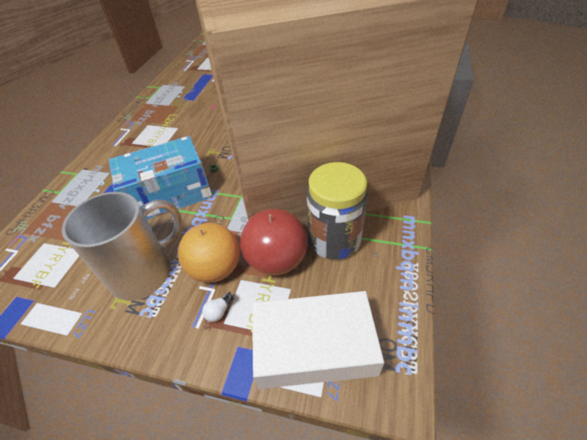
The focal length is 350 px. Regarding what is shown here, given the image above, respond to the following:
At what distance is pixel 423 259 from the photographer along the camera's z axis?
0.43 m

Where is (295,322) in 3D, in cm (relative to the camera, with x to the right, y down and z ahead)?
(0.2, 9.9, 34.2)

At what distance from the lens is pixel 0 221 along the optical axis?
5.698 ft

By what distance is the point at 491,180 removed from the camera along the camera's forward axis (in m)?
1.75

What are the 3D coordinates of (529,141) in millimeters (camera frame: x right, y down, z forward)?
(1297, -430, 1936)

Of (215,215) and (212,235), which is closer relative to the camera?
(212,235)

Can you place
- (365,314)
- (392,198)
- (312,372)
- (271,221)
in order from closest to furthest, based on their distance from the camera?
(312,372)
(365,314)
(271,221)
(392,198)

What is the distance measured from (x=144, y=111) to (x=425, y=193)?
21.48 inches

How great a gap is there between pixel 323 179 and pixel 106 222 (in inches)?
9.96

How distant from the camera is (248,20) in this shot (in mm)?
286

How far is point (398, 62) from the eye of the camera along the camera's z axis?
1.089 feet

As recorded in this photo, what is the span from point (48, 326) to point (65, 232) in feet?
0.42

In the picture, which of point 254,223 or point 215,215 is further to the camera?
point 215,215

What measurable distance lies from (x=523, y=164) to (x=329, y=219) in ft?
6.12

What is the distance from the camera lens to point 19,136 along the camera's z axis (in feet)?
7.32

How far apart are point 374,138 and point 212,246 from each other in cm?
21.4

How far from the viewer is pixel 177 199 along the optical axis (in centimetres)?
49.3

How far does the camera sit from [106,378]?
120.9 centimetres

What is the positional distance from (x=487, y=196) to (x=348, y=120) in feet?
5.18

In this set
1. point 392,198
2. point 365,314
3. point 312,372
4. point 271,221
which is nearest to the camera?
point 312,372

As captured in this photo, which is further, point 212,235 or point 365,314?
point 212,235

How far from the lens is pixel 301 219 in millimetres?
459

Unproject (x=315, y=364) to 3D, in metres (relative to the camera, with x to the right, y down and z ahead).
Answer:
(0.020, 0.129, 0.314)
